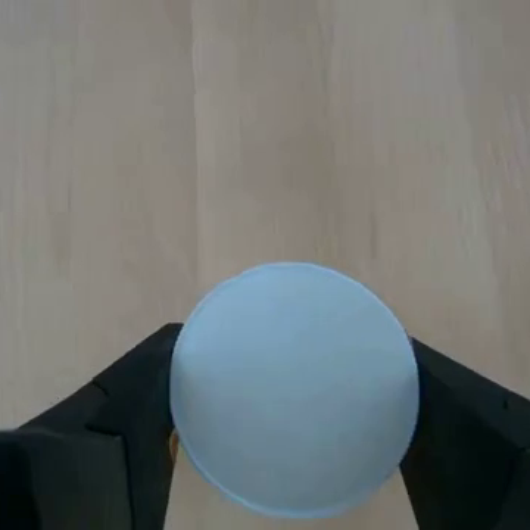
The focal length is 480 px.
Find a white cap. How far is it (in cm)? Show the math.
Location: (296, 383)
Edges: (171, 390), (417, 390)
Apparent size = 417 - 171 = 246 px
Physical size ≈ 4.2 cm
Depth = focal length · physical size / apparent size = 480 · 4.2 / 246 = 8.2 cm
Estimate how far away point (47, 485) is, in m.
0.04
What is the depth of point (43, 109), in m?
0.18
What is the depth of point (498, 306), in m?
0.15
